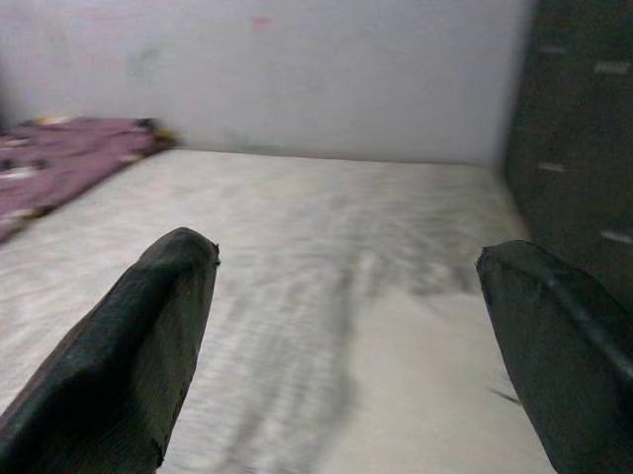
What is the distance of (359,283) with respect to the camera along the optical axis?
691mm

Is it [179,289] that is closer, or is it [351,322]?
[179,289]

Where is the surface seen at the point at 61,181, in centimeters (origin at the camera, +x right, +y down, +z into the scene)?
(-68.1, -14.0, 107.3)

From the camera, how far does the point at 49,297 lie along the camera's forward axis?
0.687 m

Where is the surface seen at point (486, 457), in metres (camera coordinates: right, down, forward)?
(0.115, 0.153, 0.275)

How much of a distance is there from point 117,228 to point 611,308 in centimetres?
95.3

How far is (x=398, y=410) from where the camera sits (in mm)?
322

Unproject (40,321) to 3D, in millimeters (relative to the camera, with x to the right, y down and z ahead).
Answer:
(-437, 139, 635)

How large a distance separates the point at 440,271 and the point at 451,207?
0.241 metres

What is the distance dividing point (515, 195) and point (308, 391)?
2.104ft

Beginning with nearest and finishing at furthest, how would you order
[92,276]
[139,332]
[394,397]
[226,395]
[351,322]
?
[139,332]
[394,397]
[226,395]
[351,322]
[92,276]

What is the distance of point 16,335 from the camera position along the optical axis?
0.611 meters

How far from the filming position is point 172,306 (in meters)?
0.072

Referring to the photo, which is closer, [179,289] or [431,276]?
[179,289]

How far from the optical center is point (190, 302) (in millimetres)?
82

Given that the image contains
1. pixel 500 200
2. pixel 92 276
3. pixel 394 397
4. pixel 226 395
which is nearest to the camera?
pixel 394 397

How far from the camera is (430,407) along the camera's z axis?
0.315 m

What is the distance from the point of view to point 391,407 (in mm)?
328

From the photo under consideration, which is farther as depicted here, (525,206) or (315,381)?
(525,206)

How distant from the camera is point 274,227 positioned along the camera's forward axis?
0.864 m

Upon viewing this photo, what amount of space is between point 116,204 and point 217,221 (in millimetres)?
289

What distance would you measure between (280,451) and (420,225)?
0.540 m

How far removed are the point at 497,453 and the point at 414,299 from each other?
0.225 m
